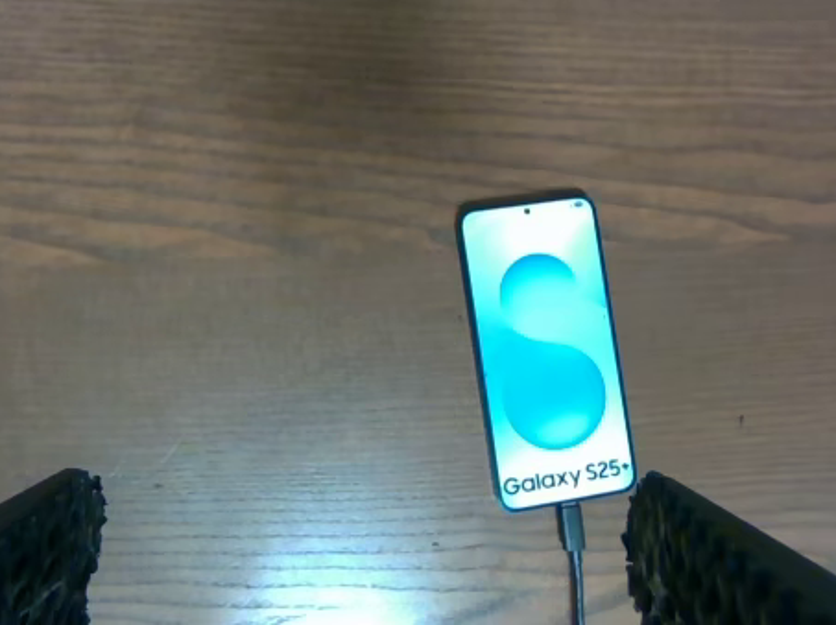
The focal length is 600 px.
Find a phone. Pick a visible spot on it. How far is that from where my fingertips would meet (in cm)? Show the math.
Where the fingertips would meet: pixel (364, 506), depth ≈ 9.5 cm
Phone: pixel (526, 236), depth ≈ 31.3 cm
Ahead = object depth - fingertip depth = 31.3 - 9.5 = 21.8 cm
Right of the fingertips ≈ 8.3 cm
Down from the fingertips ≈ -6.4 cm
Total distance = √(ahead² + right² + down²) = √(21.8² + 8.3² + (-6.4)²) = 24.2 cm
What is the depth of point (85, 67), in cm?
30.2
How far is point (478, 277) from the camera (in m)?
0.310
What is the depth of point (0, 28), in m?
0.298
